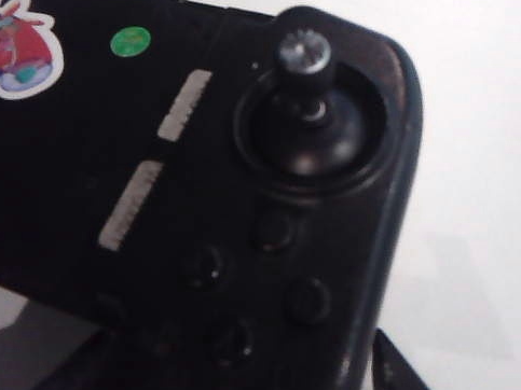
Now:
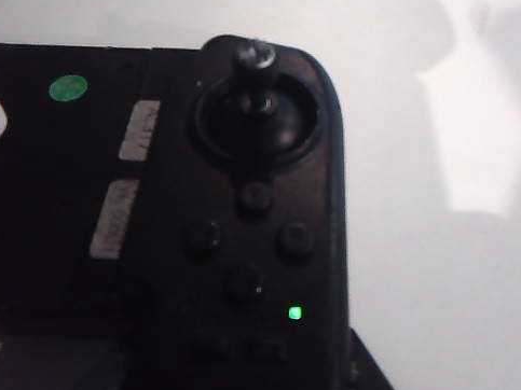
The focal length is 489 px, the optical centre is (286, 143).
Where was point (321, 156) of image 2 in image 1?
moved
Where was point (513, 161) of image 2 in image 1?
out of view
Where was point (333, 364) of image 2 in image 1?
on the gripper
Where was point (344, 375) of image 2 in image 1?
on the gripper
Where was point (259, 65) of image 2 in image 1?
moved
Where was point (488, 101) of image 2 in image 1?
out of view
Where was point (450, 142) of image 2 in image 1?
out of view
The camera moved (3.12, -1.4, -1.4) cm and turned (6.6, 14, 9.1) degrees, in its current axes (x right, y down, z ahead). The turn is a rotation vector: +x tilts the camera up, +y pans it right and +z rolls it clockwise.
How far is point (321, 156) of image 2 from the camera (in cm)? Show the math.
Same point in image 1: it moved, so can't triangulate
Depth by eye ≈ 10.5 cm
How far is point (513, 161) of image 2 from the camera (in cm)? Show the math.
Same point in image 1: out of view, so can't triangulate
Depth by eye ≈ 15.0 cm
